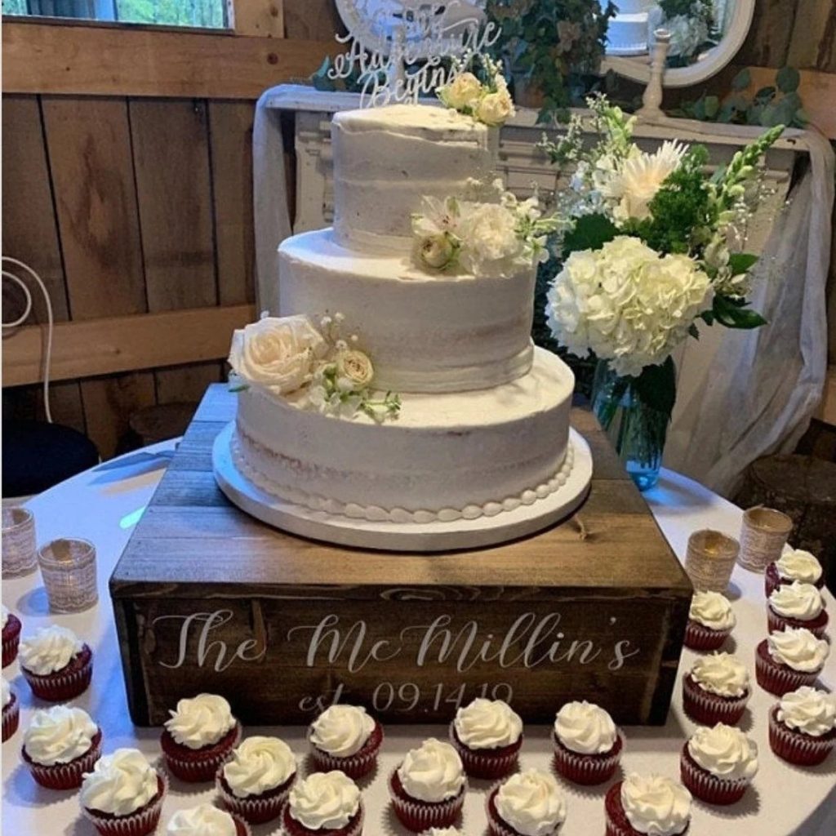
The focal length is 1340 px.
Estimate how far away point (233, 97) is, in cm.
192.8
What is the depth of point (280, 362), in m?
1.138
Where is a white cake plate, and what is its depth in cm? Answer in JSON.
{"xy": [403, 531], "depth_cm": 115.8}
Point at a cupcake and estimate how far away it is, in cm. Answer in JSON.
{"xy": [199, 737], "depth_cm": 109.0}
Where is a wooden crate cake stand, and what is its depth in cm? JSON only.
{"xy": [394, 606], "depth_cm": 113.2}
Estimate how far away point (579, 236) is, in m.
1.399
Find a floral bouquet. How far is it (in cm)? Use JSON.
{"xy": [647, 270], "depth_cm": 128.9}
